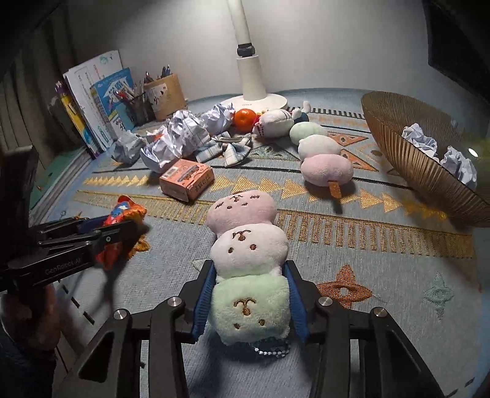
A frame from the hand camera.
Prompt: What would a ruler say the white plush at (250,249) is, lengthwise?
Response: 4.8cm.

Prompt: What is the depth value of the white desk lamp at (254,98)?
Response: 34.2cm.

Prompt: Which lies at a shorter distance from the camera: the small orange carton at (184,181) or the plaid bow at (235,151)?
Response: The small orange carton.

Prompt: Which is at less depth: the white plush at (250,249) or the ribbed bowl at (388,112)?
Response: The white plush.

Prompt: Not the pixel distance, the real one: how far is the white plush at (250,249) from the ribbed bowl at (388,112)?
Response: 30.6cm.

